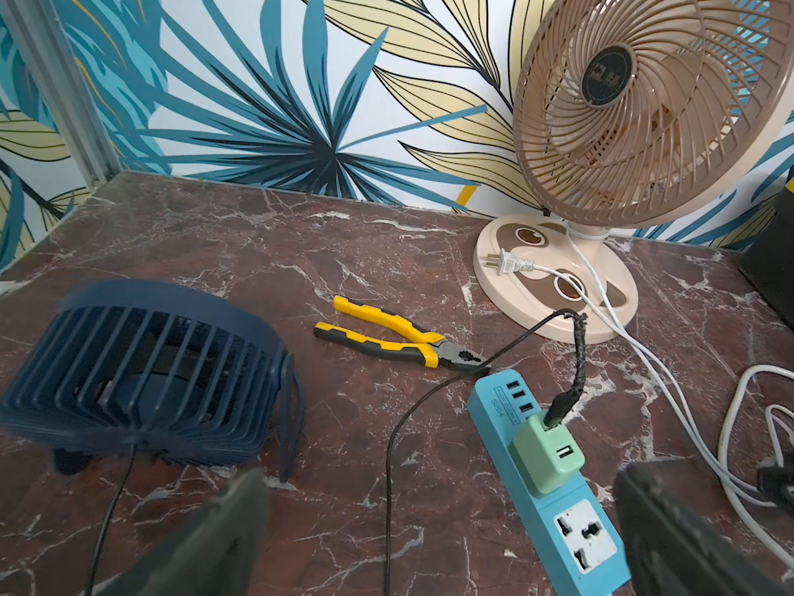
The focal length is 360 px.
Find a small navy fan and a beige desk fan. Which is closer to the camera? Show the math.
Small navy fan: at (158, 370), depth ≈ 18.6 cm
Beige desk fan: at (668, 56), depth ≈ 29.5 cm
Compare the depths: 18.6 < 29.5
Closer to the camera: small navy fan
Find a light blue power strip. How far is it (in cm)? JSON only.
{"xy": [499, 417], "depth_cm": 30.5}
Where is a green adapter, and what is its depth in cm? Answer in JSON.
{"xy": [546, 451], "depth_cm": 24.4}
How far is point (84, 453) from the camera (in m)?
0.247
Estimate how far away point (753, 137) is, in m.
0.248
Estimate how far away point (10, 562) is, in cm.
21.7
